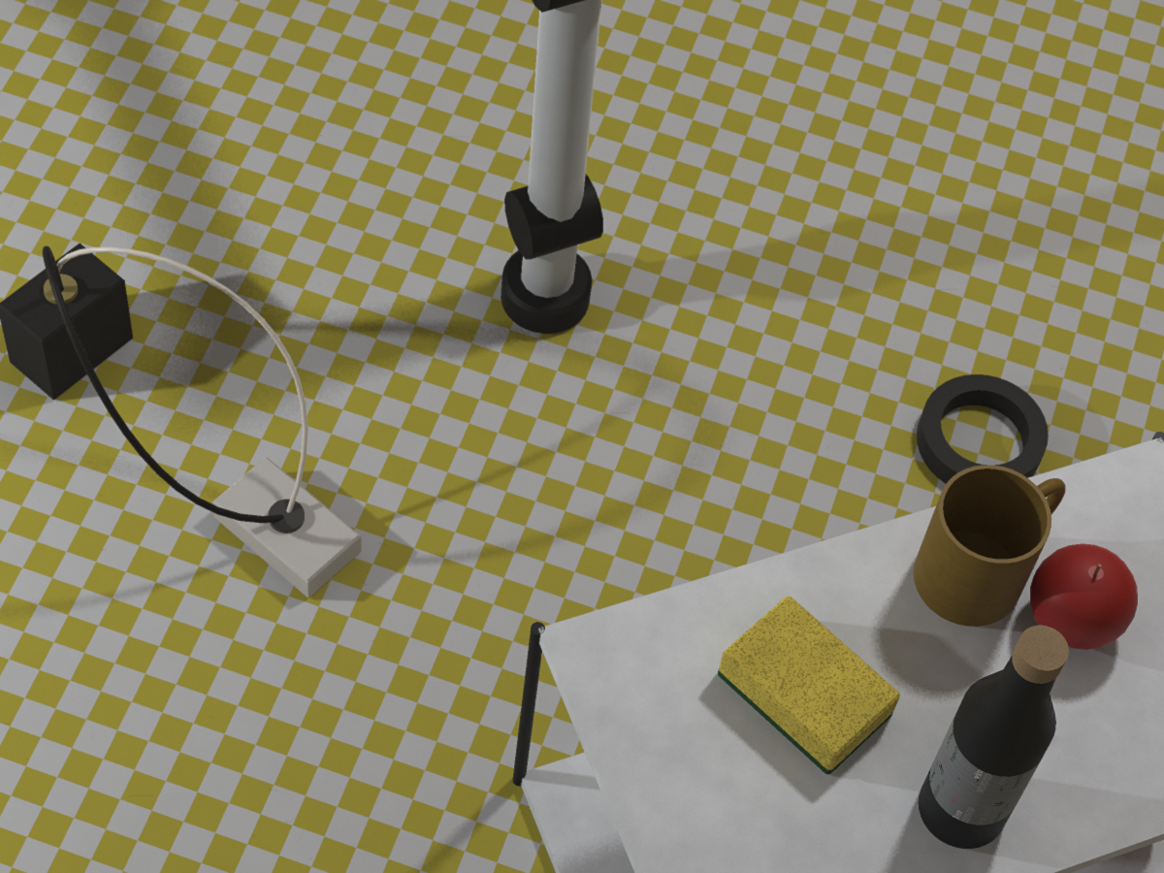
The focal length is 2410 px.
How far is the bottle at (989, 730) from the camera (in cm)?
147.1
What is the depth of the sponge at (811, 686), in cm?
161.7
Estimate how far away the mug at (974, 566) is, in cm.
170.5
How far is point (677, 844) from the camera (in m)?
1.585
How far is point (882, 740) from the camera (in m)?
1.637
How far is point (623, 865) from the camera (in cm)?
183.0
